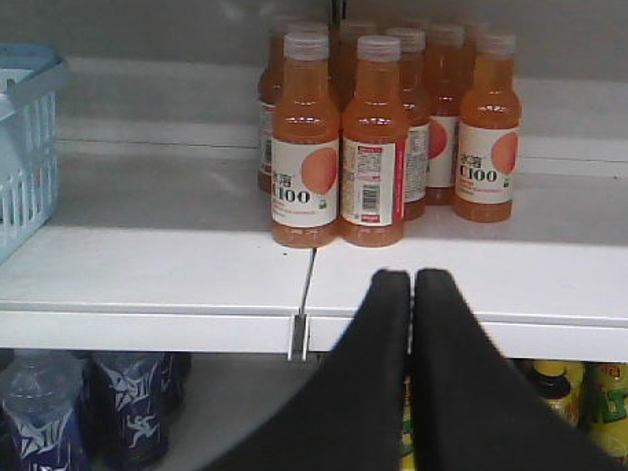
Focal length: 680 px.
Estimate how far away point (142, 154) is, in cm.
85.3
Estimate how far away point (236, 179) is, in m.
0.799
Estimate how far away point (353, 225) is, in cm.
65.4
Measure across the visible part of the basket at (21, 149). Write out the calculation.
Physical span ≈ 18.8 cm
Opposite edges: (21, 44), (21, 243)
Apparent span = 243 − 44 = 199 px
